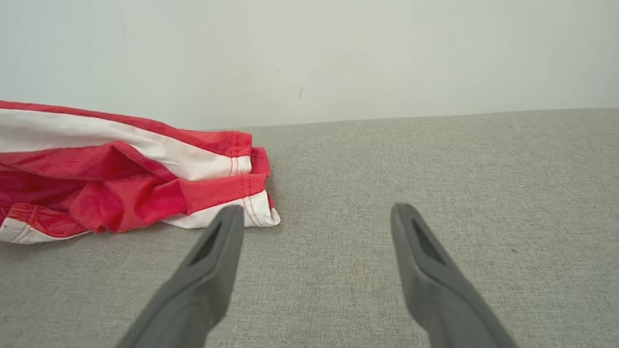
<question>Which one is more distant from the lens: the point at column 555, row 167 or the point at column 28, row 0?</question>
<answer>the point at column 28, row 0</answer>
<question>Which one is more distant from the lens: the point at column 68, row 243 or the point at column 141, row 84?</question>
<answer>the point at column 141, row 84</answer>
<question>Which one is more distant from the lens: the point at column 34, row 13 or the point at column 179, row 315?</question>
<answer>the point at column 34, row 13</answer>
